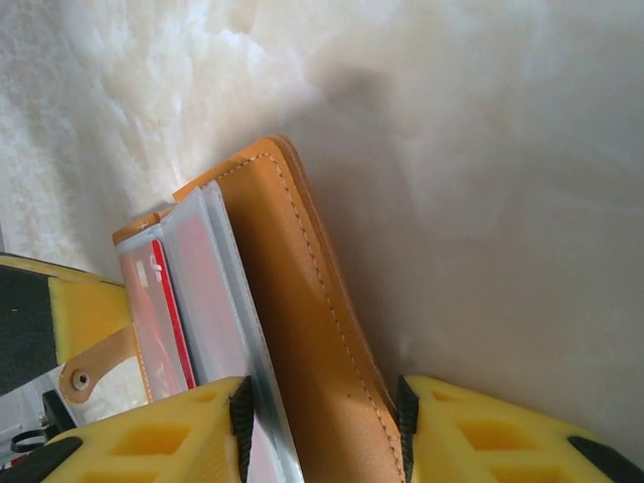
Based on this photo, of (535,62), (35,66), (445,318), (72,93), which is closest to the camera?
(535,62)

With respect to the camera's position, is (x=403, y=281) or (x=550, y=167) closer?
(x=550, y=167)

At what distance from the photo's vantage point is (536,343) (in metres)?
0.074

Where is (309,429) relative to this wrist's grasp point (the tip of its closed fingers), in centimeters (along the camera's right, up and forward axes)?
(-0.4, -1.1, 0.7)

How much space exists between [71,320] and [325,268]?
0.404 feet

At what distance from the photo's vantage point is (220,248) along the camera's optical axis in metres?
0.099

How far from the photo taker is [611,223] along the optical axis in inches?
2.47

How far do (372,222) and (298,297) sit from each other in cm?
2.5

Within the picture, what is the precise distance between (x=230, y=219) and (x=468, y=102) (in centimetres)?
6.5

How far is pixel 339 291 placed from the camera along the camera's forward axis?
0.091m

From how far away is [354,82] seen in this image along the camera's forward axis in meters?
0.089

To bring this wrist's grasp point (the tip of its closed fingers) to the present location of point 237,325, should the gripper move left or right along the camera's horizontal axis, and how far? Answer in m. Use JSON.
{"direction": "left", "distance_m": 0.022}

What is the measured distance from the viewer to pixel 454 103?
0.075m

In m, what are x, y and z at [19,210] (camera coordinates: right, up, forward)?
(-0.262, 0.030, 0.339)

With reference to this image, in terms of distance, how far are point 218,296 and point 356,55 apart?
68mm

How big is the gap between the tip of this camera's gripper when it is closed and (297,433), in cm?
1.7

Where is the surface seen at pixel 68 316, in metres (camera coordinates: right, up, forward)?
(-0.101, -0.028, 0.156)

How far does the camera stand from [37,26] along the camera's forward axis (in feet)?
0.712

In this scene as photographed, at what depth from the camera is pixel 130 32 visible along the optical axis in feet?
0.495

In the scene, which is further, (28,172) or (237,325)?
(28,172)

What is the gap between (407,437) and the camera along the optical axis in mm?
84

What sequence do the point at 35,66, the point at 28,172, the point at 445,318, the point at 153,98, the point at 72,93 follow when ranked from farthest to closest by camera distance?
the point at 28,172 → the point at 35,66 → the point at 72,93 → the point at 153,98 → the point at 445,318

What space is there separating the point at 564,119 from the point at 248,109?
0.268 feet

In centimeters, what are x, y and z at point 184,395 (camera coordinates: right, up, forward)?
(-2.8, -3.0, 7.9)

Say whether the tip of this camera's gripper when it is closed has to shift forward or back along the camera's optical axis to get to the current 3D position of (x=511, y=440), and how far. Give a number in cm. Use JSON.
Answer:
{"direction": "back", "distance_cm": 2.5}

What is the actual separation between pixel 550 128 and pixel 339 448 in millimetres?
83
